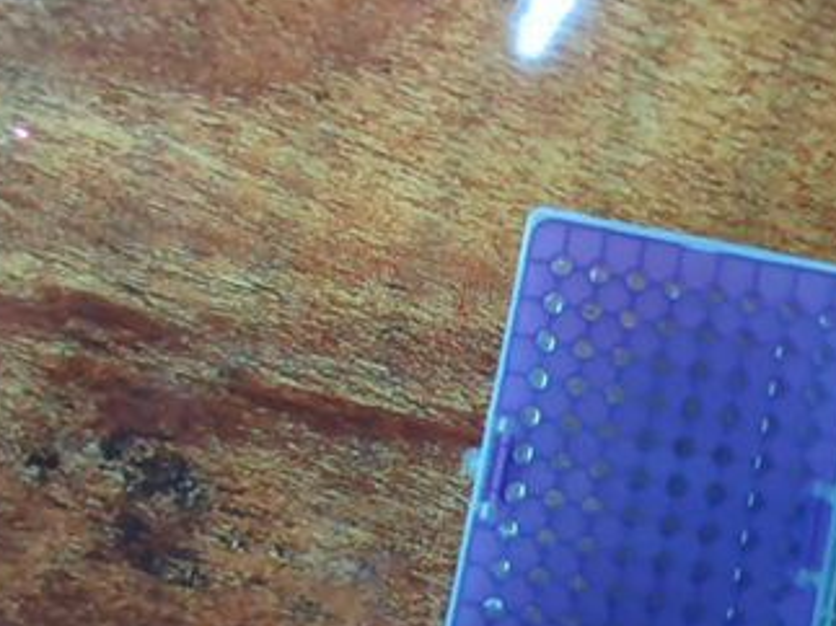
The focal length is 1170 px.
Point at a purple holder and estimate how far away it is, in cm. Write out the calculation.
Position in the image: (682, 358)
Endpoints: (484, 454), (829, 520)
Size in pixels = √((829 − 484)² + (520 − 454)²) = 351 px
Actual size ≈ 7.9 cm
Distance = focal length × actual size / size in pixels = 1170 × 7.9 / 351 = 26.3 cm
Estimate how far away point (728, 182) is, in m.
0.32
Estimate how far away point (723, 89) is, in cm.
31.7
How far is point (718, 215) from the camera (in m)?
0.32
